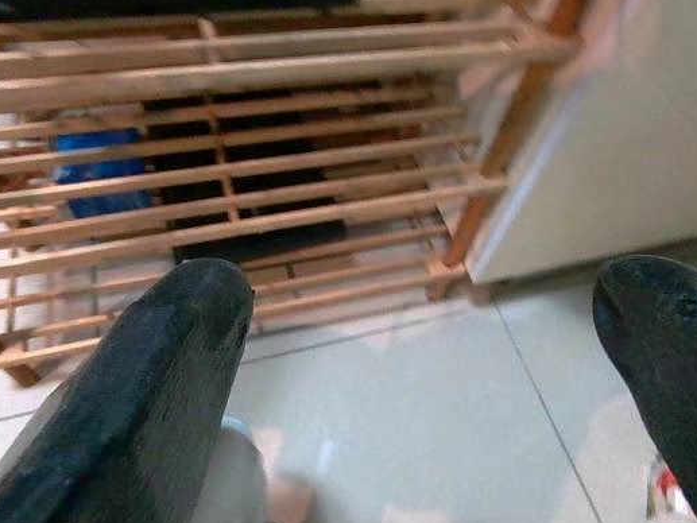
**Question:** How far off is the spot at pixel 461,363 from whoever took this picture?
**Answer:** 768 mm or so.

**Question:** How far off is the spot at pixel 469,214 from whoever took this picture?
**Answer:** 668 mm or so.

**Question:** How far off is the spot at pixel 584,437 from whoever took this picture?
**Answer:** 734 mm or so.

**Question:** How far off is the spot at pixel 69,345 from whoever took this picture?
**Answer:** 661 mm or so.

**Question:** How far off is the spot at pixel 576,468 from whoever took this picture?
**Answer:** 704 mm or so.

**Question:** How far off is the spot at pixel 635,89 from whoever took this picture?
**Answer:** 465 mm or so.

